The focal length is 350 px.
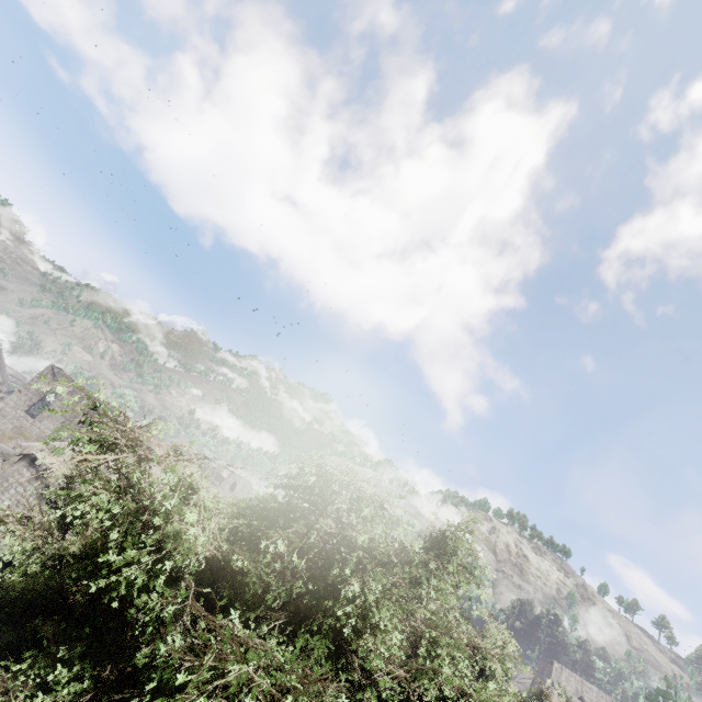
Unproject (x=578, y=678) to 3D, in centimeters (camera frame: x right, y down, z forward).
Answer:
(2411, 3469, 3719)

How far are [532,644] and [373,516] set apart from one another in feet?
290

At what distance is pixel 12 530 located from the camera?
736 centimetres

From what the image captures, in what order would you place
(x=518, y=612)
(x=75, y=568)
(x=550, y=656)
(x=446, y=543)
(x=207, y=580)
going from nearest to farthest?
(x=446, y=543) < (x=207, y=580) < (x=75, y=568) < (x=550, y=656) < (x=518, y=612)

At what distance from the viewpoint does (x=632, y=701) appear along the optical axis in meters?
65.3

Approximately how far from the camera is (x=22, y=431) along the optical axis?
1131 inches

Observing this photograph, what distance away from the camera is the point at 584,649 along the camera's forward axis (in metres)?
73.9

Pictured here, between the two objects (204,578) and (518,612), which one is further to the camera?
(518,612)

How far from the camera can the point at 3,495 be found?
1464 cm

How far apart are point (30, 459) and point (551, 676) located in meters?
51.3

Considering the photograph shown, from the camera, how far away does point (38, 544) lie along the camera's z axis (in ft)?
24.3

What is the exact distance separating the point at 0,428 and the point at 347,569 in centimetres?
3817

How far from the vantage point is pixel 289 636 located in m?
4.43

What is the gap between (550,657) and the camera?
63.9 meters

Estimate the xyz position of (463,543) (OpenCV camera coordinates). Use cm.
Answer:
(151, 259, 472)

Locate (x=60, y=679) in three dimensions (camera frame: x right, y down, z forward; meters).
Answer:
(-3.29, 3.72, 3.98)

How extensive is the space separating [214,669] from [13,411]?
37840mm

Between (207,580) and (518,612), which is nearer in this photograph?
(207,580)

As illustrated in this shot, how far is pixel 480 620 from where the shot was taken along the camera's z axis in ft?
249

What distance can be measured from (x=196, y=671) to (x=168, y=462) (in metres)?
1.95

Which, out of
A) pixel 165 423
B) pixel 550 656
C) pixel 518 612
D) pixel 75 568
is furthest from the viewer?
pixel 518 612

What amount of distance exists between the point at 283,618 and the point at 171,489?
3314 mm

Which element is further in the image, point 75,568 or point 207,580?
point 75,568
